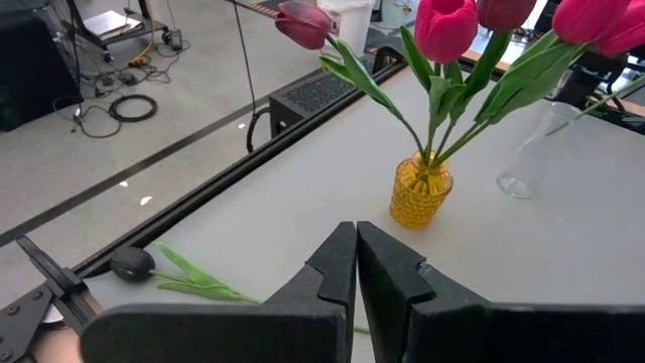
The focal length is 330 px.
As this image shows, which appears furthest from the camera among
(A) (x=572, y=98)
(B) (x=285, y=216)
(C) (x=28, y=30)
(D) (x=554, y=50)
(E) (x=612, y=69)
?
(C) (x=28, y=30)

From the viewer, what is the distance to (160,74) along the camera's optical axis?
2351mm

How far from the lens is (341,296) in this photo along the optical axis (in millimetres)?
61

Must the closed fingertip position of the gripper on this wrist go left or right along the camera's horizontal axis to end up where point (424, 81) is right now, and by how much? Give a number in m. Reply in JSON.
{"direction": "right", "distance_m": 0.071}

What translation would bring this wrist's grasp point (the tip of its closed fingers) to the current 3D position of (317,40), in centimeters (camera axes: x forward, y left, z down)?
(16.4, 1.6, -14.0)

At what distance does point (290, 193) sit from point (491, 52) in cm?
31.5

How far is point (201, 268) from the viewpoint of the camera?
0.380m

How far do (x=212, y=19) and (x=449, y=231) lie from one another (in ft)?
11.123

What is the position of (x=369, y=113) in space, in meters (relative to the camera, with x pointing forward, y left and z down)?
(0.651, -0.088, -0.142)

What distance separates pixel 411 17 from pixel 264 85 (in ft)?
6.709

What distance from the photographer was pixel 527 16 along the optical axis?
0.214m

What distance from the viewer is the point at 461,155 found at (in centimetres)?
57.4

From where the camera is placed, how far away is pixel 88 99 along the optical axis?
2061mm

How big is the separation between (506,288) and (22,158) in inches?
86.10

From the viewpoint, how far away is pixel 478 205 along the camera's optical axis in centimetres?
49.2

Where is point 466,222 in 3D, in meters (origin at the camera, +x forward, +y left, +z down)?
(0.466, -0.202, 0.054)

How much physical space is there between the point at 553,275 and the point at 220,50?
2.833m

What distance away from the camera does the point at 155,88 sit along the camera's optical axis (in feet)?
7.274

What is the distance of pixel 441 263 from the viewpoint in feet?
1.360

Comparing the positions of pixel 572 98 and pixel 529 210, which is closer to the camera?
pixel 529 210

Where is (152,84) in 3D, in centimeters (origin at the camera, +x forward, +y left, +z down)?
(225.5, 119.8, -69.8)

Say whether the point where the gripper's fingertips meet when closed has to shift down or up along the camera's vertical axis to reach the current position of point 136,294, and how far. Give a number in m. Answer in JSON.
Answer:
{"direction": "down", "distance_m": 0.099}

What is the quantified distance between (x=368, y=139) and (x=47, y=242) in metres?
1.461

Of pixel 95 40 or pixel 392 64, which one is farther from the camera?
pixel 95 40

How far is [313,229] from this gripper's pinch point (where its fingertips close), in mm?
331

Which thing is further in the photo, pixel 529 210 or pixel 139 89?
pixel 139 89

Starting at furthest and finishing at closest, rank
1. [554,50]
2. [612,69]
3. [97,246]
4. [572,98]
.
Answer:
[97,246]
[572,98]
[612,69]
[554,50]
